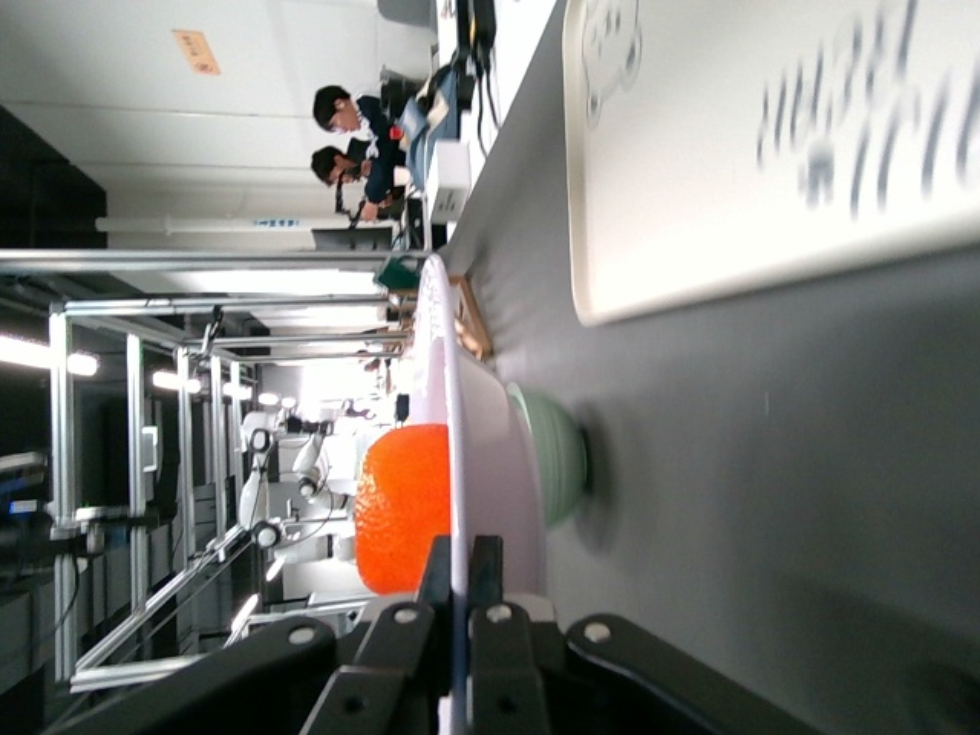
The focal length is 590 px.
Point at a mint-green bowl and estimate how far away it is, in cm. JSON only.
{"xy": [556, 437], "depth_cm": 49.1}
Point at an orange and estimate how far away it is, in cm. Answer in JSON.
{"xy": [403, 490], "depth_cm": 19.9}
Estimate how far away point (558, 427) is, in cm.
49.7
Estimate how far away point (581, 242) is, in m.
0.49
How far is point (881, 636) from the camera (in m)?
0.22
